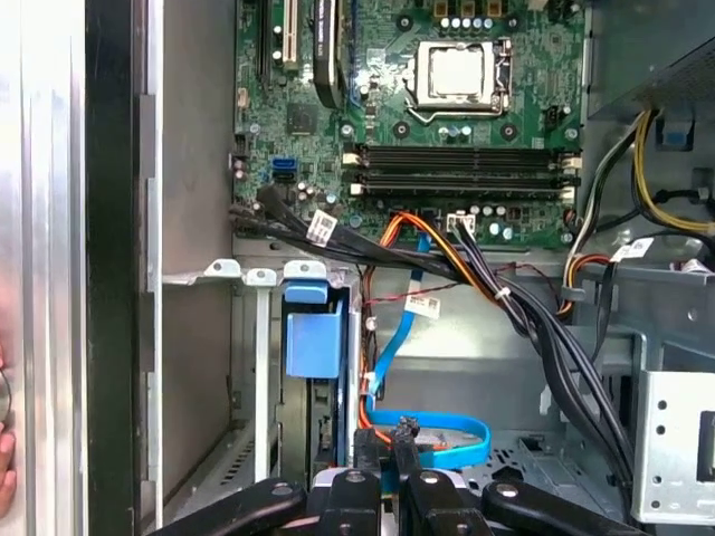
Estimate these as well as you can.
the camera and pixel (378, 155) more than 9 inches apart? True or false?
True.

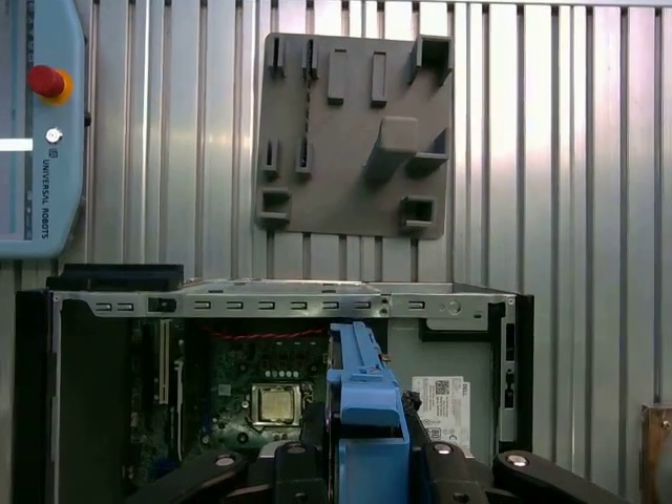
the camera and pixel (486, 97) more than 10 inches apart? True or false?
True.

